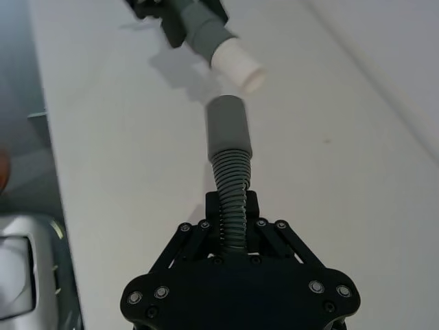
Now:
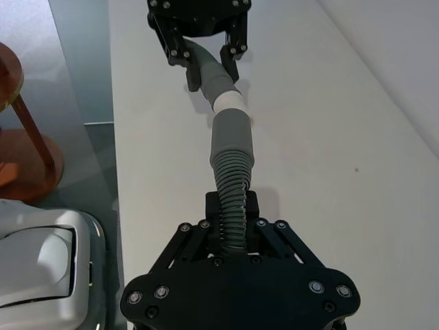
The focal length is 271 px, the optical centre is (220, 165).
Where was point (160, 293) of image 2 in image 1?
on the gripper
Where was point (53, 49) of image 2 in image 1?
out of view
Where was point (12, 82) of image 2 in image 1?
out of view
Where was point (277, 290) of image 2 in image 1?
on the gripper
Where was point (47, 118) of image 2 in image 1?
out of view
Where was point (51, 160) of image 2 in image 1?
out of view
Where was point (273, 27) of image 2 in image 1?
out of view
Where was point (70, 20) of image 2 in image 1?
out of view
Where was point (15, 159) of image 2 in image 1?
out of view
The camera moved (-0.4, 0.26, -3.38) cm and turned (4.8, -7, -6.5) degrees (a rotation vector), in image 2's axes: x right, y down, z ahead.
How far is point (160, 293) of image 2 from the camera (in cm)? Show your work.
Match in image 1: it moves with the camera, so can't triangulate
Estimated depth: about 10.3 cm
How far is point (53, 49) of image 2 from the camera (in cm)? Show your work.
Match in image 1: out of view, so can't triangulate
Estimated depth: about 117.8 cm
